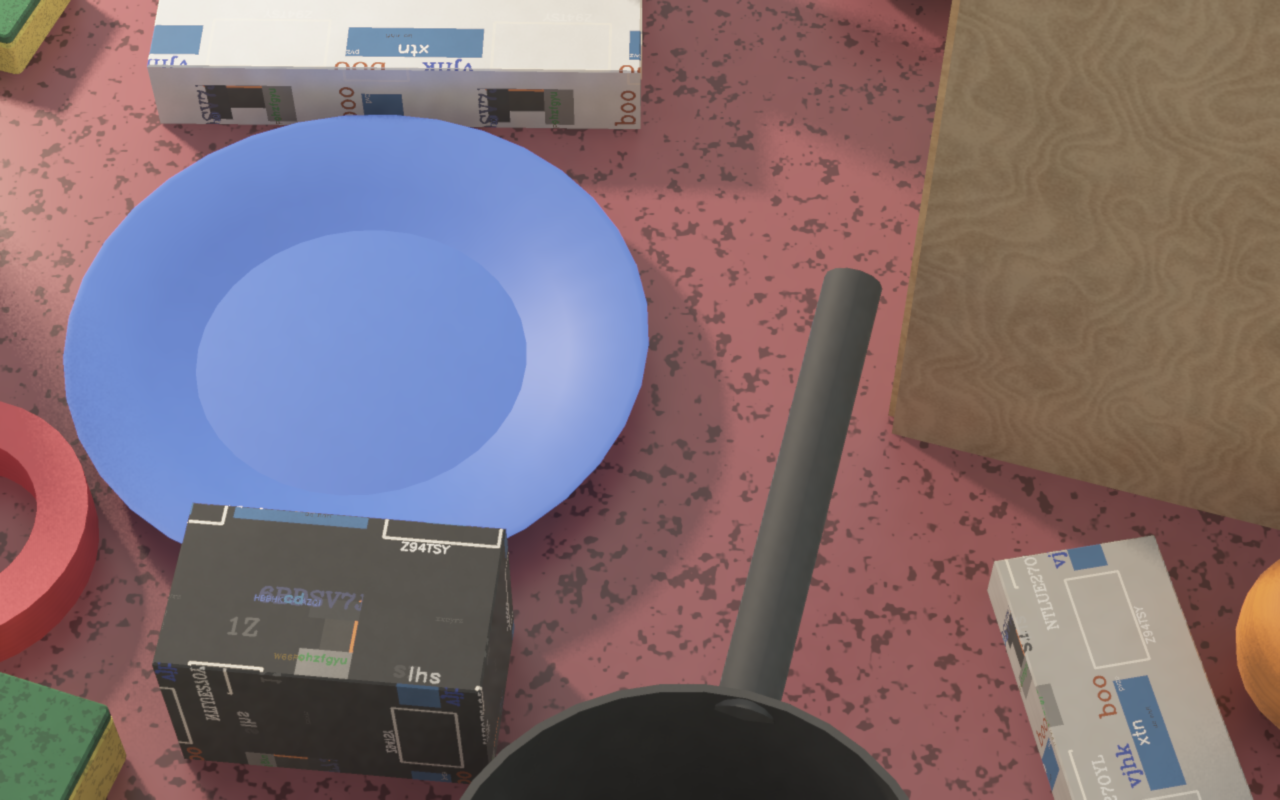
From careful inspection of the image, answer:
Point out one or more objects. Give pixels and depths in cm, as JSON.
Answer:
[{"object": "box", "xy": [399, 61], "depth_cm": 103.0}]

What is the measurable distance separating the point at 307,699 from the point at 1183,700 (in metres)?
0.32

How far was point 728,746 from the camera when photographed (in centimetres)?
81.1

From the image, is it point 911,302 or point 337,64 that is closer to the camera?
point 911,302

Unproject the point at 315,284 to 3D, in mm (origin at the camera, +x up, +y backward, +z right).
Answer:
(50, -1001, -140)

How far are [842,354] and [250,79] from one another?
34.0 centimetres

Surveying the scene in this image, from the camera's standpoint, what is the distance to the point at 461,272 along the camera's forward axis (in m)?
1.00

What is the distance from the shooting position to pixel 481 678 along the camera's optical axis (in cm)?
81.1

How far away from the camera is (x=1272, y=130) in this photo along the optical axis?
76.3cm

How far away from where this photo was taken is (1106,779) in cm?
84.4

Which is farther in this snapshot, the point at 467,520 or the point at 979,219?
the point at 467,520

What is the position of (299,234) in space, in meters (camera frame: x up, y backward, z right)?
(0.072, -1.015, -0.149)

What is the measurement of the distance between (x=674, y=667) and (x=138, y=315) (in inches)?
10.88

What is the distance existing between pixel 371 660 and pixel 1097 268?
29.6 centimetres

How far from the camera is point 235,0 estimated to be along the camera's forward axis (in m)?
1.05

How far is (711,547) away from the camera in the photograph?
0.93 meters

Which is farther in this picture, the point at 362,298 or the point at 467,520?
the point at 362,298

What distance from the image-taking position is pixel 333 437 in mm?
954
